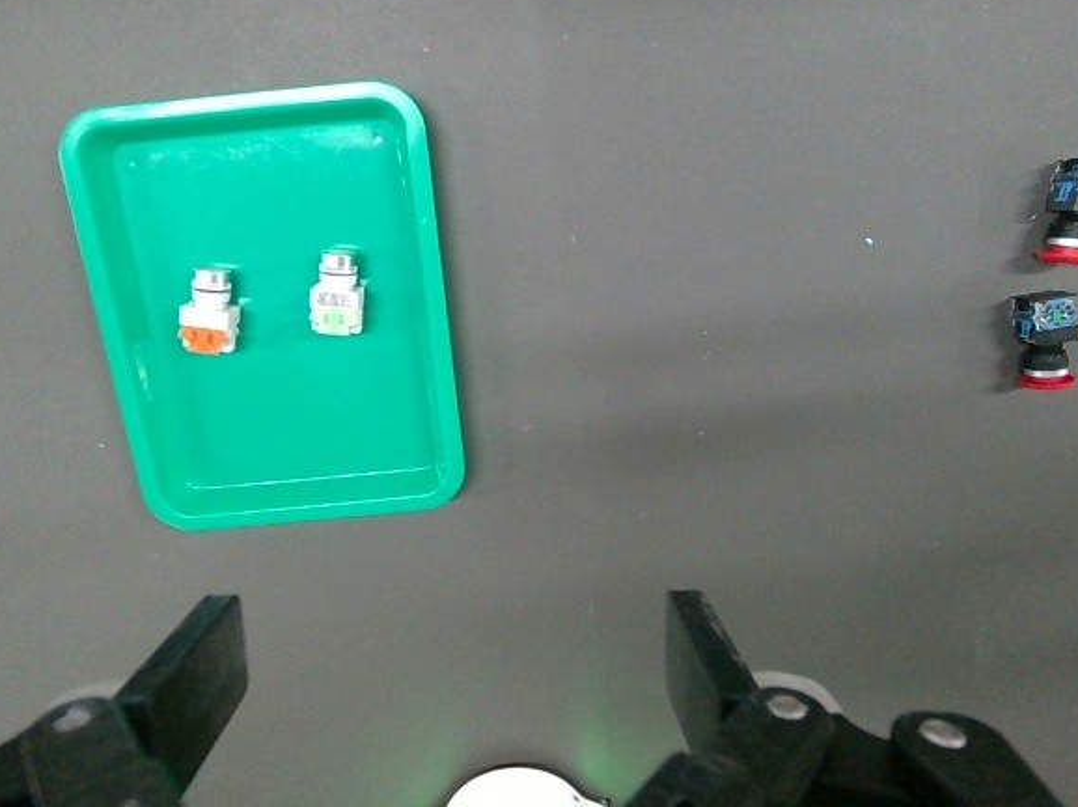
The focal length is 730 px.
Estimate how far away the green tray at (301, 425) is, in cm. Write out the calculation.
Physical size ≈ 33.1 cm
Edges: (237, 96), (286, 520)
Apparent size = sqrt((286 - 237)^2 + (520 - 96)^2) = 427 px
Depth = focal length * physical size / apparent size = 730 * 33.1 / 427 = 56.6 cm
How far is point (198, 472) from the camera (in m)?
0.611
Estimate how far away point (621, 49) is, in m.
0.526
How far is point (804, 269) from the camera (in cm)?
57.3
